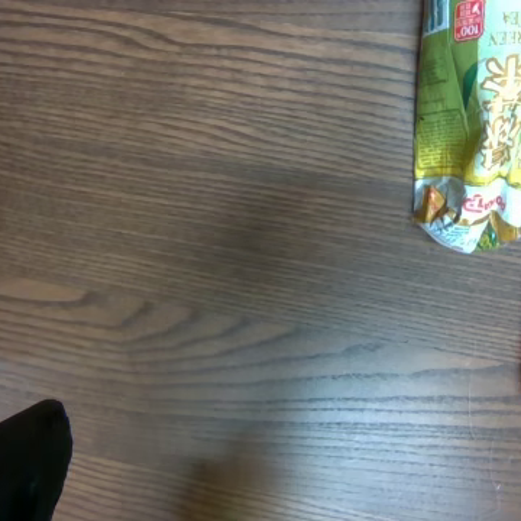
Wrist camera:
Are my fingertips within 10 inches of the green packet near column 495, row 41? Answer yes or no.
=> Yes.
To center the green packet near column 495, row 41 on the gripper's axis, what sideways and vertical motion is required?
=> Right by 2.9 inches and up by 2.7 inches.
